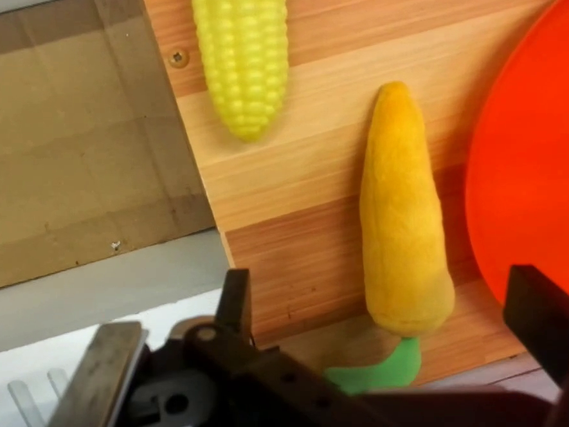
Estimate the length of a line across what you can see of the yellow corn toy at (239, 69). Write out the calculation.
True size ≈ 3.1 cm
Edges: (204, 71), (288, 68)
Size in the image = √((288 − 204)² + (71 − 68)²) = 84 px
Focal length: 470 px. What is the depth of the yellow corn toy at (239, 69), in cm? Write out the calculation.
Distance from the camera = focal length × true size / size in the image = 470 × 3.1 / 84 = 17.3 cm
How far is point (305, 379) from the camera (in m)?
0.090
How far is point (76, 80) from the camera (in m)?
0.271
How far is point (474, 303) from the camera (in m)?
0.239
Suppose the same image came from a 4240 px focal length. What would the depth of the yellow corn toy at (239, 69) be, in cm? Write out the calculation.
Distance from the camera = focal length × true size / size in the image = 4240 × 3.1 / 84 = 156.5 cm
